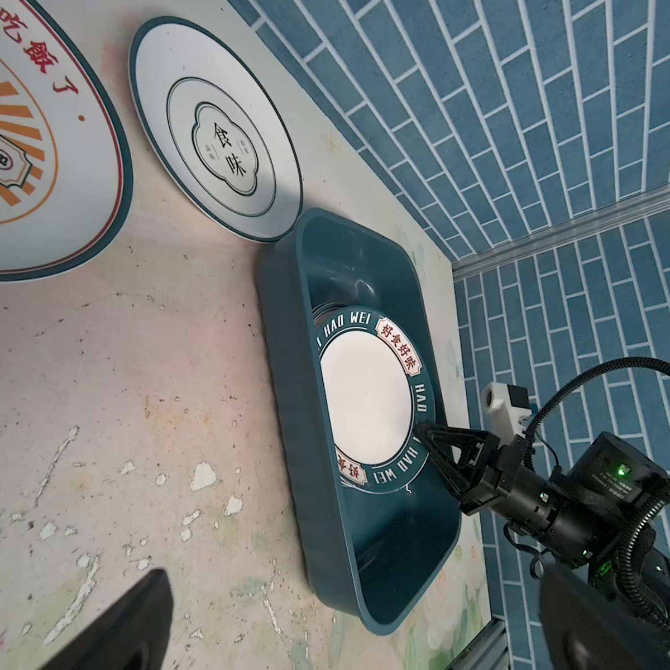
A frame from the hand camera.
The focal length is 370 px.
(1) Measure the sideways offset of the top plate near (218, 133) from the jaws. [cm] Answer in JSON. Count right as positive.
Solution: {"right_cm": -12.2}
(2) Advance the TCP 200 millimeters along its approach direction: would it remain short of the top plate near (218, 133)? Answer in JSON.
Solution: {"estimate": true}
